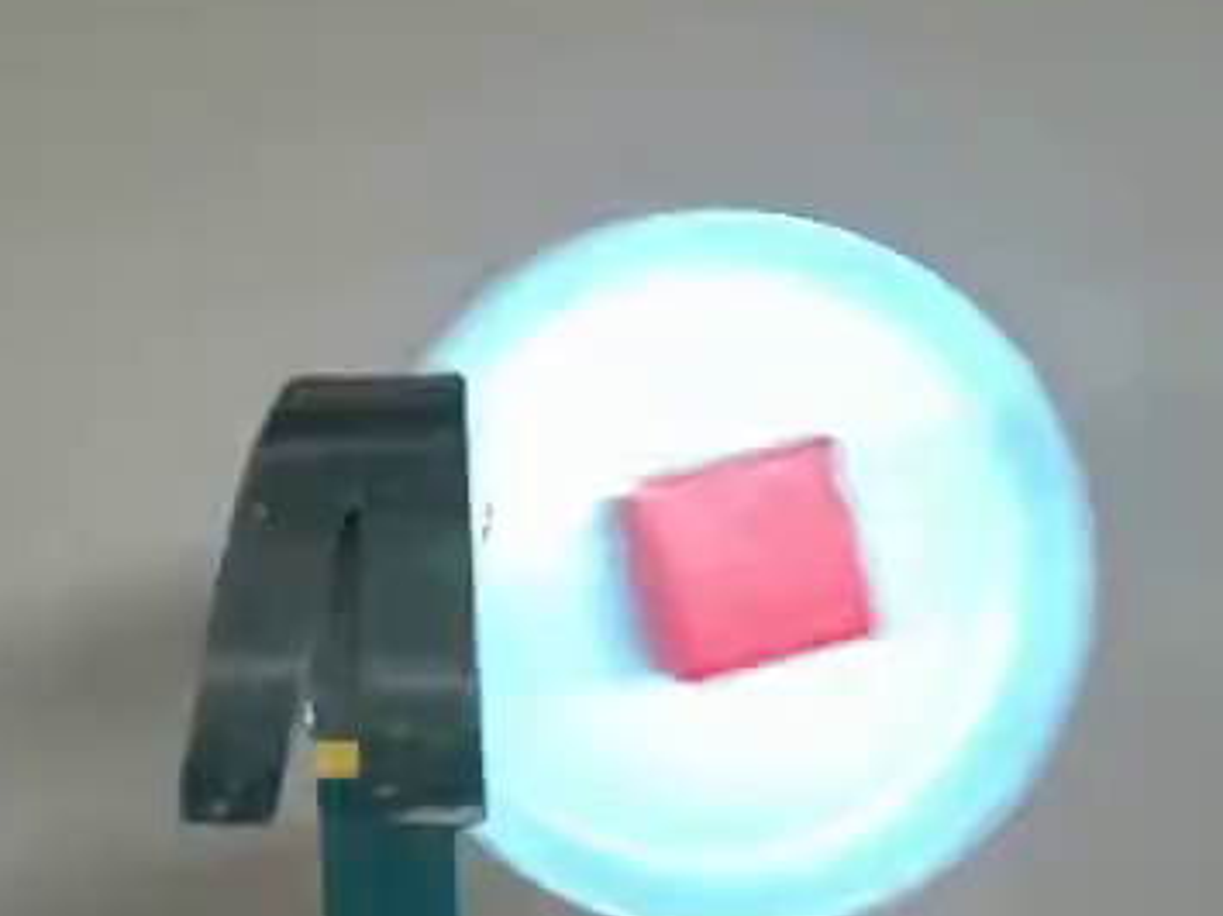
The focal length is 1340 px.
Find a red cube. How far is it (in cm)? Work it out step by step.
Location: (752, 556)
Opposite edges: (632, 590), (855, 533)
Span in the image = sqrt((855 - 632)^2 + (590 - 533)^2) = 230 px
Real span ≈ 5.3 cm
Distance = focal length * real span / span in the image = 1340 * 5.3 / 230 = 30.9 cm
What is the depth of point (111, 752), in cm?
34.7
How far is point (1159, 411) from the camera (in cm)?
36.6
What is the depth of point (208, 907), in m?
0.349
